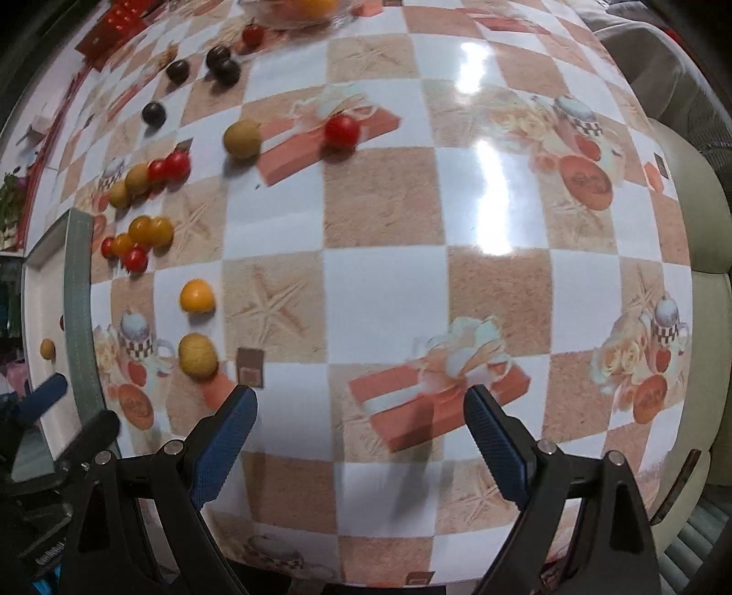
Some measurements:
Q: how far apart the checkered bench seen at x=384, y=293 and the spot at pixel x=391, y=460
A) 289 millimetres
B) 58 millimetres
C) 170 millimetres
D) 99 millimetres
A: D) 99 millimetres
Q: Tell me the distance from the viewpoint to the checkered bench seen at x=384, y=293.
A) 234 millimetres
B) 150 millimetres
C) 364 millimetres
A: B) 150 millimetres
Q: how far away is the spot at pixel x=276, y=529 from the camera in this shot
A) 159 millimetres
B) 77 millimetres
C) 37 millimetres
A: A) 159 millimetres
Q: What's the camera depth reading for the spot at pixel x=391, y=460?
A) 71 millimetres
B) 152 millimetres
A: B) 152 millimetres
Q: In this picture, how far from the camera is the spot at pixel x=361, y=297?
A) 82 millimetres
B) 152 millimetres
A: B) 152 millimetres
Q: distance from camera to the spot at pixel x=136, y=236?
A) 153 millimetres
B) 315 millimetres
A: A) 153 millimetres
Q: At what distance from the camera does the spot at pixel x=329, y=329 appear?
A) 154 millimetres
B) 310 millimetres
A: A) 154 millimetres
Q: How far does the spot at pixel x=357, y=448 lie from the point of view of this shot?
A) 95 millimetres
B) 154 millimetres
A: B) 154 millimetres
